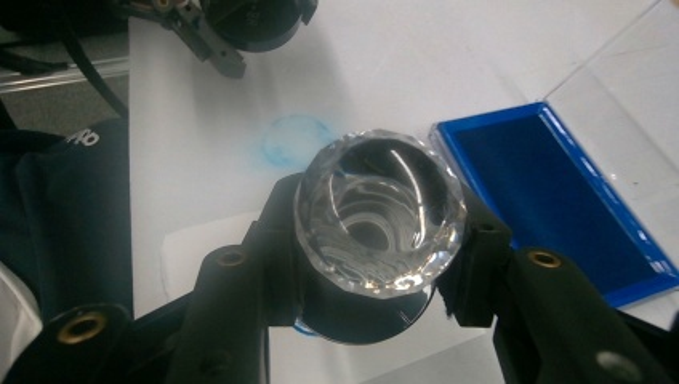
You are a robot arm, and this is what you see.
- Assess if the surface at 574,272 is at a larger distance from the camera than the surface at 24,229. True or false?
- False.
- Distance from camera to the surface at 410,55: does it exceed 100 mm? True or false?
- True.
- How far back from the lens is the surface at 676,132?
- About 256 mm from the camera.
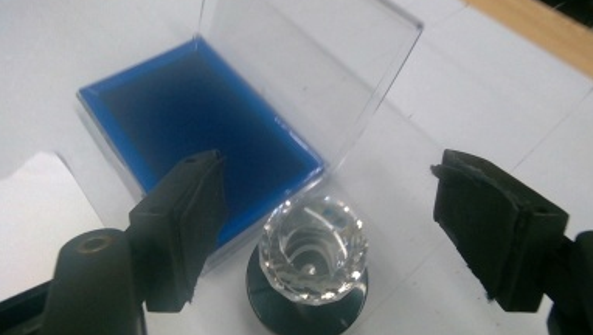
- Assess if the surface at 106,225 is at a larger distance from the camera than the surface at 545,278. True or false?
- True.
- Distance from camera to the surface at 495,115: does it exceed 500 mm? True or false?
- False.
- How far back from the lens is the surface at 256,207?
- About 169 mm from the camera.
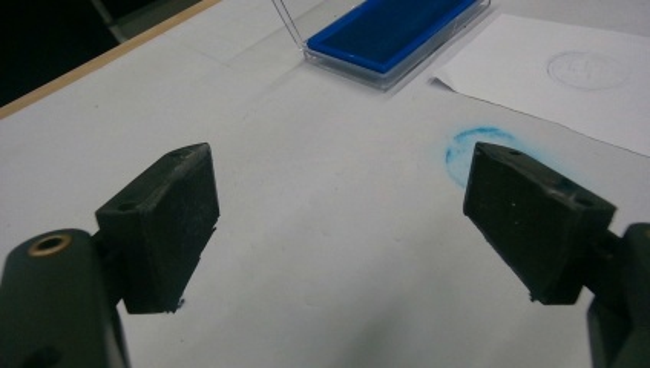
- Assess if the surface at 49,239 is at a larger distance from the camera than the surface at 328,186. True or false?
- False.
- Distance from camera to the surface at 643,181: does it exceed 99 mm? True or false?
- True.
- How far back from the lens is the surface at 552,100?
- About 194 mm from the camera.
